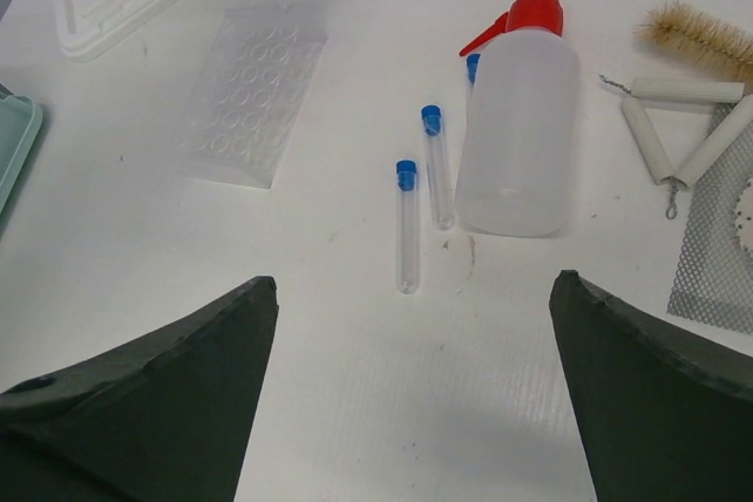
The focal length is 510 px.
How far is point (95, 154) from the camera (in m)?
0.441
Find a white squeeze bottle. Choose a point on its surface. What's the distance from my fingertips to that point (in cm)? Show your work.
Where the fingertips would meet: pixel (413, 285), depth ≈ 14.9 cm
White squeeze bottle: pixel (511, 188), depth ≈ 24.7 cm
Forward = object depth - fingertip depth = 24.7 - 14.9 = 9.8 cm
Right of the fingertips ≈ 4.7 cm
Down from the fingertips ≈ -3.6 cm
Distance = √(forward² + right² + down²) = √(9.8² + 4.7² + (-3.6)²) = 11.4 cm
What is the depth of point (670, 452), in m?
0.081
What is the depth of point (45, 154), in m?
0.465
